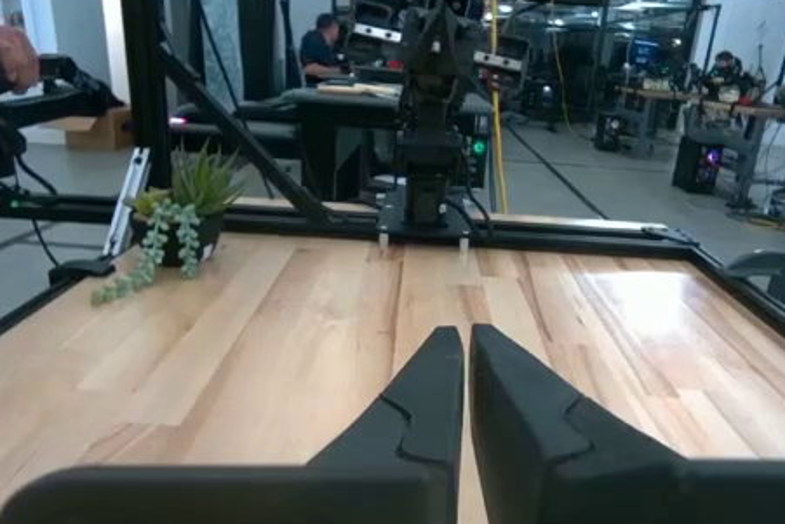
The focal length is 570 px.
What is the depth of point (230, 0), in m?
5.20
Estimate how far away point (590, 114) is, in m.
5.97
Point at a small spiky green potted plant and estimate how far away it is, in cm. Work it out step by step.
Pixel: (180, 213)
Edges: (142, 288), (208, 148)
Size in pixels = √((208 - 142)² + (288 - 148)²) = 155 px
Actual size ≈ 17.1 cm
Depth = focal length × actual size / size in pixels = 570 × 17.1 / 155 = 62.9 cm
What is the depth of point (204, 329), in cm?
50.5
